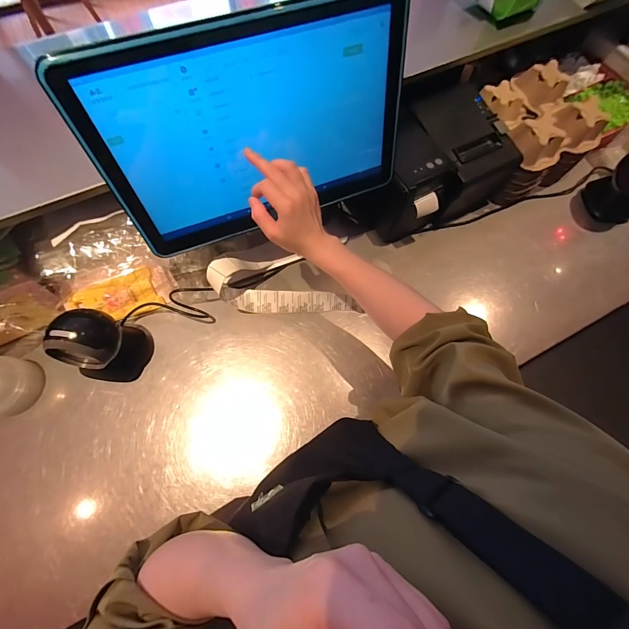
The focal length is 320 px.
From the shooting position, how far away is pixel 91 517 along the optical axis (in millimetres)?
461

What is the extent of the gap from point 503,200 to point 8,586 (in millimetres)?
1037

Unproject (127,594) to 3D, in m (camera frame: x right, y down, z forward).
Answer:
(-0.145, 0.217, 0.246)

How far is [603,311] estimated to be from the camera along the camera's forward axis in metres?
0.599

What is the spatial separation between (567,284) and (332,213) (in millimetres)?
475

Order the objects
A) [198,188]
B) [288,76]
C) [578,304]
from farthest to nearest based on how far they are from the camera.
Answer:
[578,304] → [198,188] → [288,76]

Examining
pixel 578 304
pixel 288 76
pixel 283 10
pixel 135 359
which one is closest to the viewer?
pixel 283 10

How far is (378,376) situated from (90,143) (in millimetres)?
490

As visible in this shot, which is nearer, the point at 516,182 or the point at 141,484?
the point at 141,484

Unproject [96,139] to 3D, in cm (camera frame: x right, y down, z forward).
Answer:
(-23.1, -18.6, 33.6)

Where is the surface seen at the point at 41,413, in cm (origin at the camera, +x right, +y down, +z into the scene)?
(-44.6, 16.1, 51.6)

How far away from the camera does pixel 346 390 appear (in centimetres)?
53.5

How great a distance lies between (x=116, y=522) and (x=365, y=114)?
677 mm

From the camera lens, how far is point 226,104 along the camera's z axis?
0.361 meters

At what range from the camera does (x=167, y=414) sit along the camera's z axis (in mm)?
515

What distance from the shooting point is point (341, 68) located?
378mm

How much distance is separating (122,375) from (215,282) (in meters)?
0.212

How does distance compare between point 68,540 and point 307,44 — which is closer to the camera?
point 307,44

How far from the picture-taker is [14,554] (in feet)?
1.451

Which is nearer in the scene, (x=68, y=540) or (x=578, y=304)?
(x=68, y=540)

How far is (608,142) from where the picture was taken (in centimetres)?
71.2

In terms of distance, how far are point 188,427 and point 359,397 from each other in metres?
0.284

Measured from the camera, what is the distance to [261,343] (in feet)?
1.881
